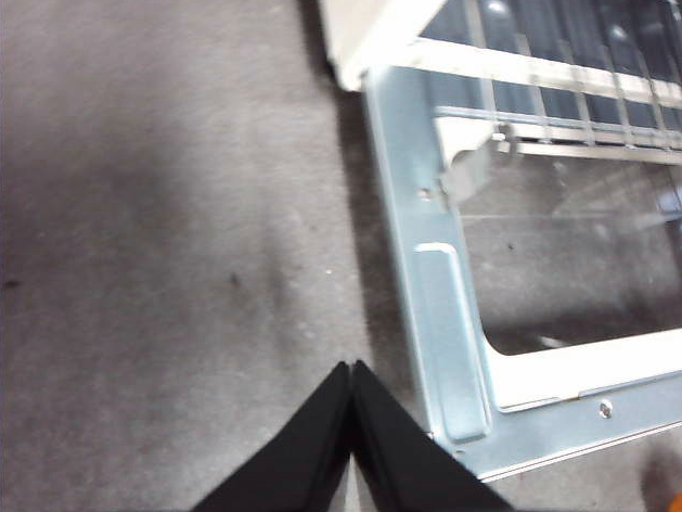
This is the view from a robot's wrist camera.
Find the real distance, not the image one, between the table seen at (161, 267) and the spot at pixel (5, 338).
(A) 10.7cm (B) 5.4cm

(B) 5.4cm

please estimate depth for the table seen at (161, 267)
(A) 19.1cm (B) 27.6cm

(A) 19.1cm

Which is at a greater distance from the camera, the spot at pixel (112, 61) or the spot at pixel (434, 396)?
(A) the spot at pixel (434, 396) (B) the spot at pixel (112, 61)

(B) the spot at pixel (112, 61)

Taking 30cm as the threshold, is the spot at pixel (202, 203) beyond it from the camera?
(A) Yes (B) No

(B) No

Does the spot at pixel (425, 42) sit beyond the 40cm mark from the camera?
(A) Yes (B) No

(B) No

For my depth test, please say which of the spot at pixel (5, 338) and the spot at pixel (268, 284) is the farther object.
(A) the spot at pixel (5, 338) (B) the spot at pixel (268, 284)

(B) the spot at pixel (268, 284)

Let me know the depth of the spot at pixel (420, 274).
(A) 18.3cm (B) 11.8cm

(A) 18.3cm

